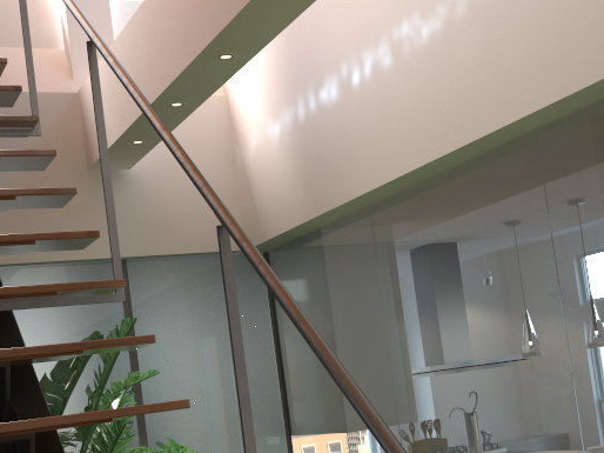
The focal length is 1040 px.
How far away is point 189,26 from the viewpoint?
379cm

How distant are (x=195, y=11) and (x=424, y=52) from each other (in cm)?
82

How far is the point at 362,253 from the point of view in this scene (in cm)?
462

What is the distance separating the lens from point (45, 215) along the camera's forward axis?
508 centimetres

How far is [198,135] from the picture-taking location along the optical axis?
5.48m

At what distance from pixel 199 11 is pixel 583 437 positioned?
194cm

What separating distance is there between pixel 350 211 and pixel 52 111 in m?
1.59

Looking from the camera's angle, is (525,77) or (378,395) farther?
(378,395)

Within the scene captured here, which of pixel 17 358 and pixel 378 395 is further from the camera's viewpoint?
pixel 378 395

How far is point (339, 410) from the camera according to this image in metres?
4.90

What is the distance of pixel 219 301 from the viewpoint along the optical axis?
5438 mm

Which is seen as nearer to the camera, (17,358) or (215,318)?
(17,358)

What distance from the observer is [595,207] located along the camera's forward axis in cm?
322

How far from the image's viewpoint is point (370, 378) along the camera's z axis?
460cm

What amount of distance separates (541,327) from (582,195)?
0.49 m

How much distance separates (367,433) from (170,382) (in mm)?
1130

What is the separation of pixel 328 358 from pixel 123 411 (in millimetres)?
731

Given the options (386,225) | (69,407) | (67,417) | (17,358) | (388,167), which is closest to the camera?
(67,417)

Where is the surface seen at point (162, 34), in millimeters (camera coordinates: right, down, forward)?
(-519, -717, 4061)

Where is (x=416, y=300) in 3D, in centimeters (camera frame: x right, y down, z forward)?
(47, 30, 421)

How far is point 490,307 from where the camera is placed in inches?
147

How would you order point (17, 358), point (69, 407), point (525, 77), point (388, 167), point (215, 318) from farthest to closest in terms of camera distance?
point (215, 318) → point (69, 407) → point (388, 167) → point (525, 77) → point (17, 358)

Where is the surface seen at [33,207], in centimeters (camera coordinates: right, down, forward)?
(-81, -5, 325)
